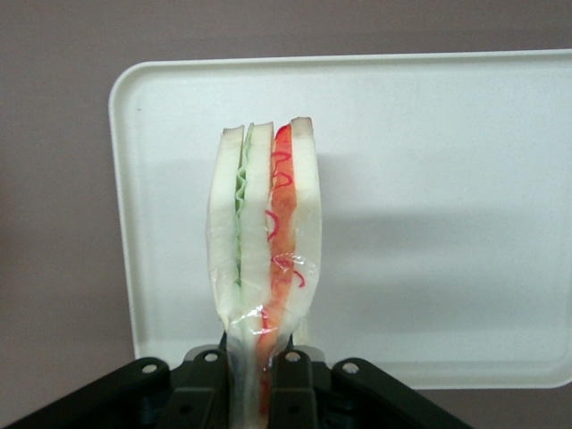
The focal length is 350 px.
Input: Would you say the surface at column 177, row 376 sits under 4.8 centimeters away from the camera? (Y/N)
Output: N
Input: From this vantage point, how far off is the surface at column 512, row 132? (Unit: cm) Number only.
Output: 26.5
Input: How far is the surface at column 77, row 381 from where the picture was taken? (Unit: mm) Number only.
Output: 312
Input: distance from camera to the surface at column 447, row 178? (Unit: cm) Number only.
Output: 27.2
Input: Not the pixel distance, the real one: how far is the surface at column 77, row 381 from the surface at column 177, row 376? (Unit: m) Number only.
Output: 0.271
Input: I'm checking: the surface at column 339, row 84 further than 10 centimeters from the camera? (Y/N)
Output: Y
